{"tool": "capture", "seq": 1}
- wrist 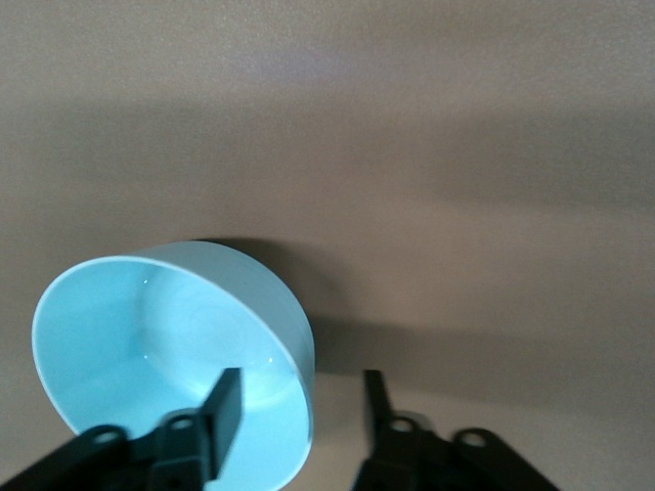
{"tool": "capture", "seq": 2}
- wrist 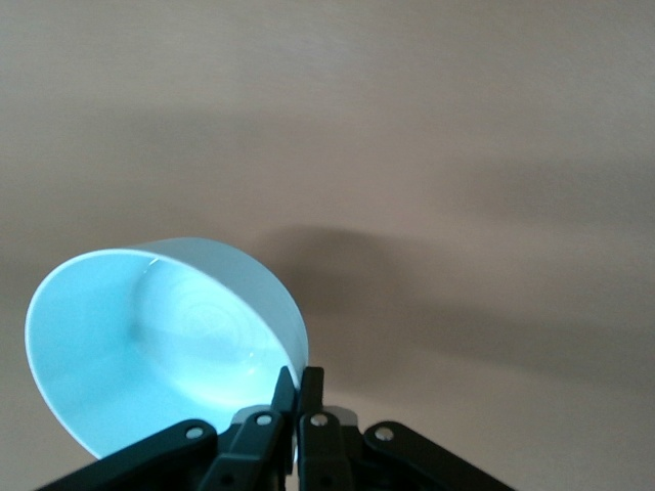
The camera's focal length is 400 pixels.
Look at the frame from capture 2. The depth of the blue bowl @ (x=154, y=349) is 20 cm.
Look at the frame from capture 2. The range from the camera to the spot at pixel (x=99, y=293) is 17 cm.
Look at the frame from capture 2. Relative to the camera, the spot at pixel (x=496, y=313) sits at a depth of 23 cm.
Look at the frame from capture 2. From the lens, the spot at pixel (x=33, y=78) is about 26 cm away.
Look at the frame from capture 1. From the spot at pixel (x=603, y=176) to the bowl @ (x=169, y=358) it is 21 cm.
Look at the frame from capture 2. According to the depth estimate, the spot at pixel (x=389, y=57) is 20 cm from the camera.
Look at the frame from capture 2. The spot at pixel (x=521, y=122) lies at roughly 20 cm from the camera.
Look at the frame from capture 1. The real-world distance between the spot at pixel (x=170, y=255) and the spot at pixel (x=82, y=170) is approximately 8 cm.
